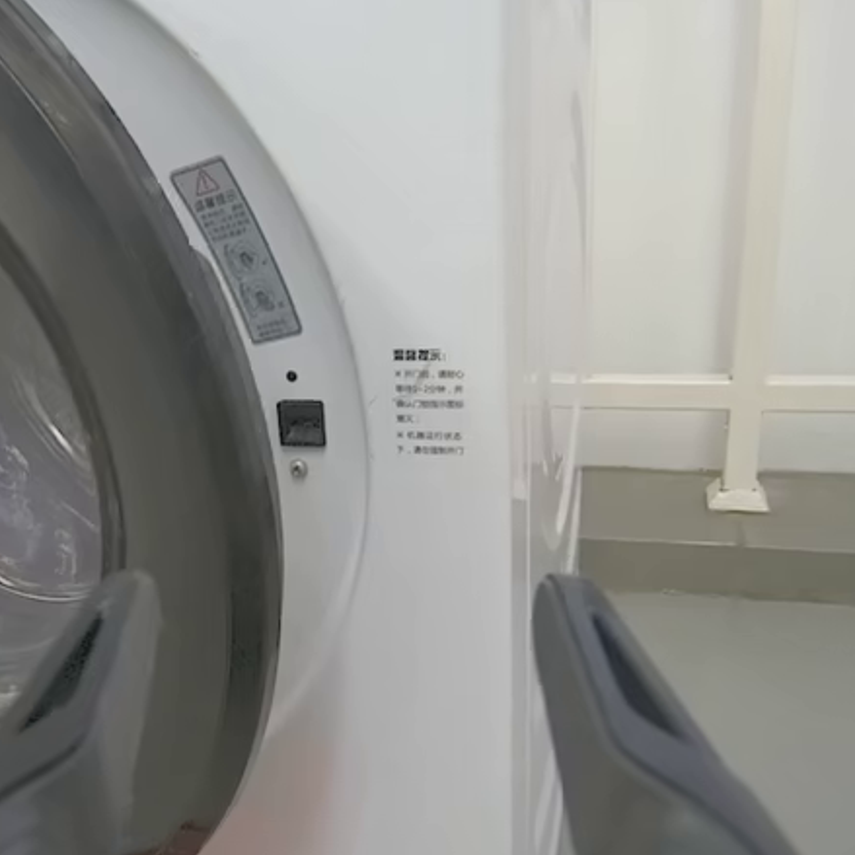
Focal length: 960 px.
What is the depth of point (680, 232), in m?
1.272
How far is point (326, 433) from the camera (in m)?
0.443
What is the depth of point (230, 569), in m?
0.380
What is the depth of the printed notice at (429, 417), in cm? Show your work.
Physical size ≈ 4.6 cm
Edge pixels: (429, 347), (429, 456)
Apparent size = 456 - 347 = 109 px
Depth = focal length × physical size / apparent size = 960 × 4.6 / 109 = 40.5 cm
